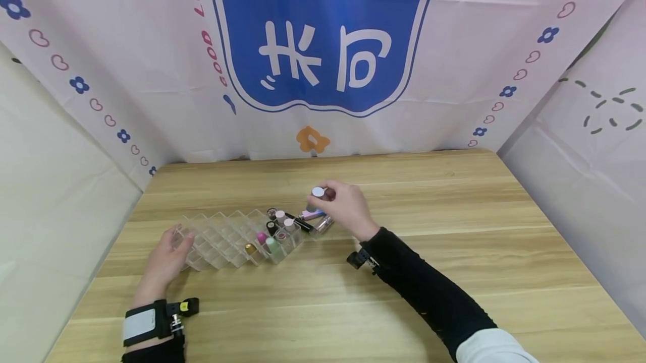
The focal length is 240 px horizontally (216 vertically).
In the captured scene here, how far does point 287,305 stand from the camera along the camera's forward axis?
0.456 meters

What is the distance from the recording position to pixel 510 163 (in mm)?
720

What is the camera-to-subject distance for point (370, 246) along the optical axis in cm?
38.5

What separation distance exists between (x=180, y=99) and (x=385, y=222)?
56.8 cm

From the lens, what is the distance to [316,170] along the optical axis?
69.3 cm

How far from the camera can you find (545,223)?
56.8 centimetres

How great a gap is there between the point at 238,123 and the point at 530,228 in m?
0.757

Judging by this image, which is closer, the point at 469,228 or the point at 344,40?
the point at 344,40

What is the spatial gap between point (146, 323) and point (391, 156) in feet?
2.219

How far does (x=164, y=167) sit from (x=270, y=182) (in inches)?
12.98

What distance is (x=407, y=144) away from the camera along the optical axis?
0.728 meters

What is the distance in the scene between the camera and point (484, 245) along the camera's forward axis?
538mm

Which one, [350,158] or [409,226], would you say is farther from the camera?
[350,158]

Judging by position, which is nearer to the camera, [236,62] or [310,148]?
[236,62]

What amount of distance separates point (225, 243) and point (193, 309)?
14.1 cm

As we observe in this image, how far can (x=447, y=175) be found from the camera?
0.674 m

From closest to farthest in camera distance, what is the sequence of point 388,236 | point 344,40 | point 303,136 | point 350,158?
point 388,236 < point 344,40 < point 303,136 < point 350,158

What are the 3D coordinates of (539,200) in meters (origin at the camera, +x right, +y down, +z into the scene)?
(0.523, 0.052, 0.609)

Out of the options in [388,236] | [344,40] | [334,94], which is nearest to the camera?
[388,236]

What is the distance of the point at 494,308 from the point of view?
0.447m

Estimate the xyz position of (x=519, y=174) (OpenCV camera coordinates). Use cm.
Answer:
(52.6, -2.2, 67.5)

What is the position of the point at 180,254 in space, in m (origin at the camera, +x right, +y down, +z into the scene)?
(-0.269, 0.145, 0.435)

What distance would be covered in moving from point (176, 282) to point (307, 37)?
57.1 cm
